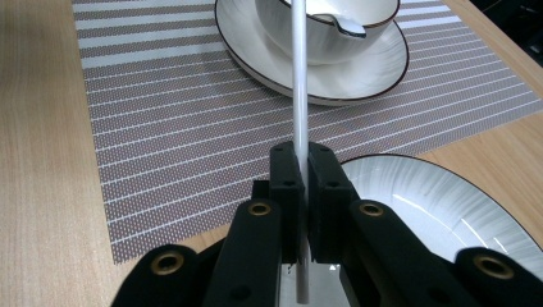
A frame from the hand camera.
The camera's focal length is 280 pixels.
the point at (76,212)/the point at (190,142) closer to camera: The point at (76,212)
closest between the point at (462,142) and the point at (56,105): The point at (56,105)
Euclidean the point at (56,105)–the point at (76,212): 8.3 cm
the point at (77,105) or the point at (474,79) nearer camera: The point at (77,105)
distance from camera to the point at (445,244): 18.7 cm
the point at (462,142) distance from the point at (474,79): 10.4 cm
